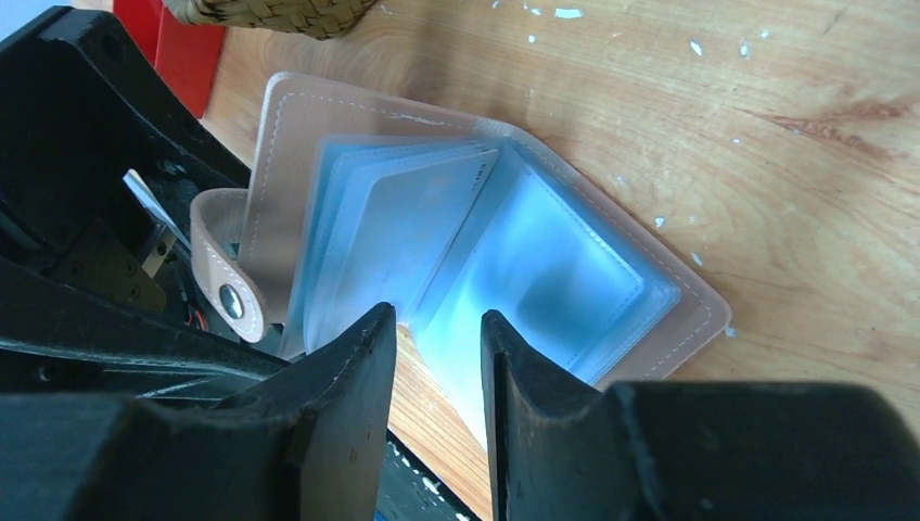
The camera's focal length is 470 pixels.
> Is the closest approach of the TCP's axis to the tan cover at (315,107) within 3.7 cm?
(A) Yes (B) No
(B)
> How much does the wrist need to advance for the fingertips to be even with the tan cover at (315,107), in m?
0.020 m.
